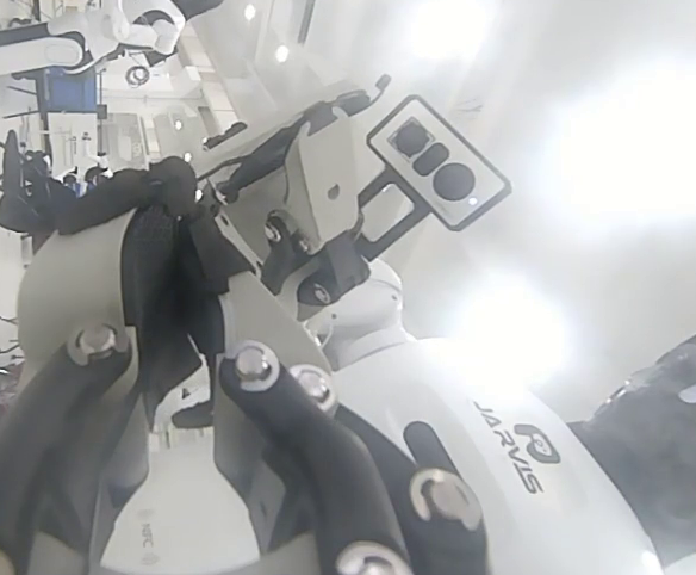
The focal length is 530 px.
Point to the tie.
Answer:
[157, 185]

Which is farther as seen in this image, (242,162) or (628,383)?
(628,383)

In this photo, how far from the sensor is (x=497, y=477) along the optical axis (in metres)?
0.446

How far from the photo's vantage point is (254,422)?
0.287 ft

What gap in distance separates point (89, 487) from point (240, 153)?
0.120m

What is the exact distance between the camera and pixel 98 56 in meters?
2.155

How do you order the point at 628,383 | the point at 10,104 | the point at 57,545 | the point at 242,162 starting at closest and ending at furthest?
the point at 57,545 < the point at 242,162 < the point at 628,383 < the point at 10,104

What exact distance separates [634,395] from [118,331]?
23.99 inches

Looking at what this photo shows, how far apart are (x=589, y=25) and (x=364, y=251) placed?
163.64 inches

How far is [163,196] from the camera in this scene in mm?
120

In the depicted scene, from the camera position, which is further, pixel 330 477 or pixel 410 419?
pixel 410 419

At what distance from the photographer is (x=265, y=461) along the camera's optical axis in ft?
0.286

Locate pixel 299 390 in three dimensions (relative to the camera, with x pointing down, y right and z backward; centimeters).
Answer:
(1.7, -0.9, -9.3)

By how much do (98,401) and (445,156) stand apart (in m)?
0.224

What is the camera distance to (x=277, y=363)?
0.096 m

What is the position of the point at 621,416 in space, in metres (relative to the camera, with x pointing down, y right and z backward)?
(0.115, 0.238, -0.618)

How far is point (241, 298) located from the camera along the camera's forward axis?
111mm

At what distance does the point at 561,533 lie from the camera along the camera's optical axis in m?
0.443
